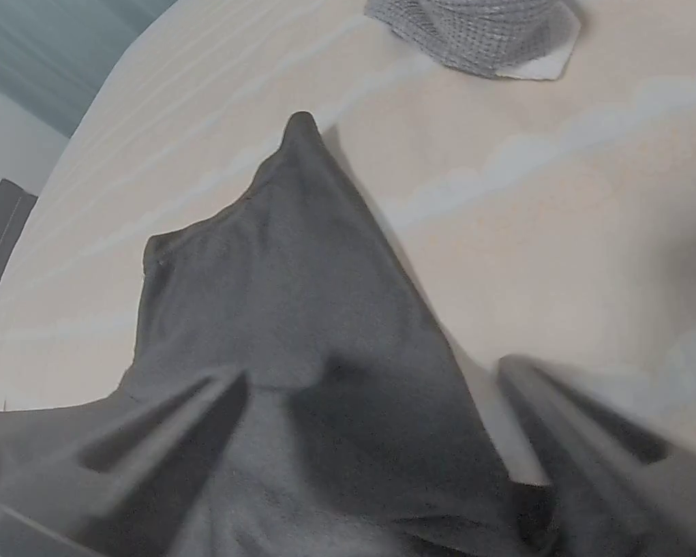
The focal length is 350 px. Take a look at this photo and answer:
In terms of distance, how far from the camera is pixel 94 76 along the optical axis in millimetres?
1432

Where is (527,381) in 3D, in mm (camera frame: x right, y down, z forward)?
(49, 30, 92)

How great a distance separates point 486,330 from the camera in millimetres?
97

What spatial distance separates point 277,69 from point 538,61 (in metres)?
0.180

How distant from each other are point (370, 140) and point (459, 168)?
4.6cm

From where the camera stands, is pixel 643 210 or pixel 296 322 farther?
pixel 296 322

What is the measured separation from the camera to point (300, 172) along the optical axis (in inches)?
6.57

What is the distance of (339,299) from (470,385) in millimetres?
57

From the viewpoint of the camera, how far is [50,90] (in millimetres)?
1508

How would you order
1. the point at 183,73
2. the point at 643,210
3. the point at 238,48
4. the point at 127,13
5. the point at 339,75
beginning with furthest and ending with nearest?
the point at 127,13 → the point at 183,73 → the point at 238,48 → the point at 339,75 → the point at 643,210

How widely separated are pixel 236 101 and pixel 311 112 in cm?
9.8

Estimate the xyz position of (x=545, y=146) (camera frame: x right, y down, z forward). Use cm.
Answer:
(6.6, -4.1, 10.1)

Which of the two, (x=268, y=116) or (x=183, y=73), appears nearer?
(x=268, y=116)

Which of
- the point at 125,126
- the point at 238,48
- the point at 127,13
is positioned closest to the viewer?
the point at 238,48

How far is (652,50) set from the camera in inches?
3.28

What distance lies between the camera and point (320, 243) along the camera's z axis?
147 mm

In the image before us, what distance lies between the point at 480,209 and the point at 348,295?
5.7 centimetres

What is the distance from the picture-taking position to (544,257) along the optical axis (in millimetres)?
93

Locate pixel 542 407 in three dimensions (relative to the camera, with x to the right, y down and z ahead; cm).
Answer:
(5.1, 3.6, 8.7)

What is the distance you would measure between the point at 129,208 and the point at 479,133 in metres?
0.288

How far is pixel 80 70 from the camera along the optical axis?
1390 mm

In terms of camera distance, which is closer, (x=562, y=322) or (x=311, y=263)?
(x=562, y=322)

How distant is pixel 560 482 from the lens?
79mm
